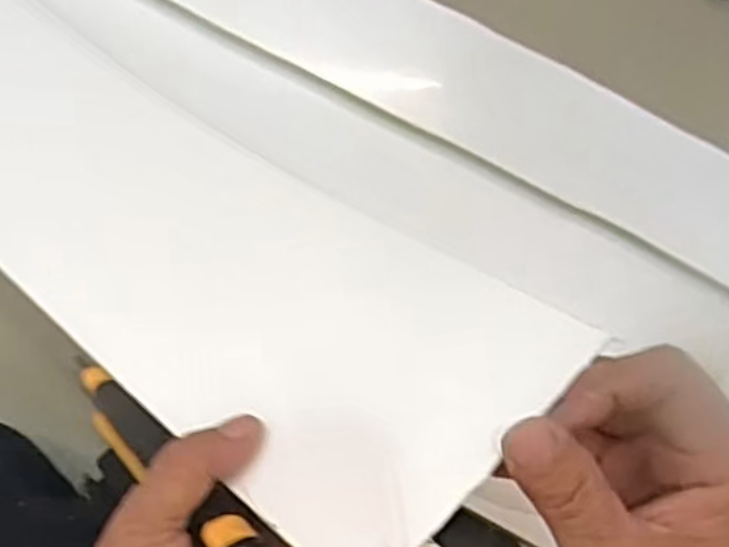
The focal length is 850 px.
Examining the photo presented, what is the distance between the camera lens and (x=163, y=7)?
1.630ft

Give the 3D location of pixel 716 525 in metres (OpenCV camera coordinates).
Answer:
(0.109, 0.081, 0.288)

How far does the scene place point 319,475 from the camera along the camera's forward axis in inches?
11.86

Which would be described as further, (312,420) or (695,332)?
(695,332)

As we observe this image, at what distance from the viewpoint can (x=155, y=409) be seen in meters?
0.33

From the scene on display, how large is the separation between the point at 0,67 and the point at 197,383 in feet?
0.77

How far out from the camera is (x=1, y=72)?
0.45 metres

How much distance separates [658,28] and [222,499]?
0.76 metres

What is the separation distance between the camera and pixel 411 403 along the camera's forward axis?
0.31m

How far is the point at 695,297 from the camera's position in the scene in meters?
0.51

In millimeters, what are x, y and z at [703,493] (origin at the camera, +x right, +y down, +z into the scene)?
(105, 71, 289)

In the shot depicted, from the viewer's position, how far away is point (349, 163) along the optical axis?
0.52 meters

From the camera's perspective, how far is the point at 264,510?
29.6 centimetres

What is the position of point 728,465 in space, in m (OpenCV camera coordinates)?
(0.112, 0.062, 0.290)

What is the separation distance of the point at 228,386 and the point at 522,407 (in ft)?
0.38

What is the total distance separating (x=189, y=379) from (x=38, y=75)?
0.700 ft

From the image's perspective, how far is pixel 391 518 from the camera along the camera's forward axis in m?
0.28

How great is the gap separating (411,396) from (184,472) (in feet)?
0.28
